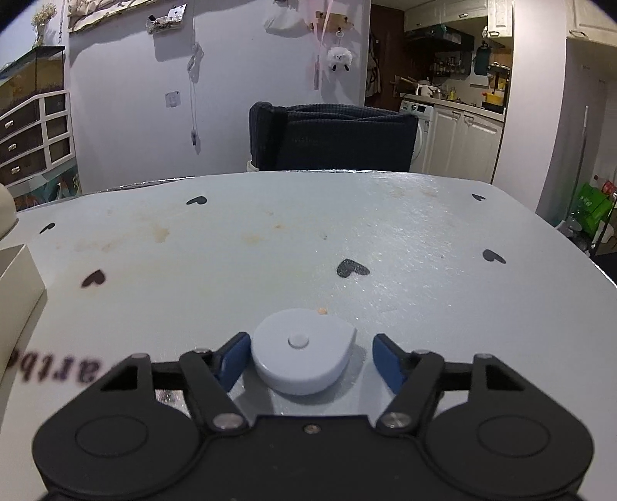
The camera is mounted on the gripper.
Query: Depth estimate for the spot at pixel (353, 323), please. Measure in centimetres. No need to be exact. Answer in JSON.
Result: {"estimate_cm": 19}
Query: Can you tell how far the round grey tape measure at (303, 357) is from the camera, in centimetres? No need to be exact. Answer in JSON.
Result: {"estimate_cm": 14}
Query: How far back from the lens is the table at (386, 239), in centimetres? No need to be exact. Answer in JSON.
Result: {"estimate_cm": 28}
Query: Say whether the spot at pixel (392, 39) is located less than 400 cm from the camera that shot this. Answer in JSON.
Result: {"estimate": true}
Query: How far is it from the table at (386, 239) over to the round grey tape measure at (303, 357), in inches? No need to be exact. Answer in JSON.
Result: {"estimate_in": 7}
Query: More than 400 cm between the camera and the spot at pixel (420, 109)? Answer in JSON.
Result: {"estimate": false}
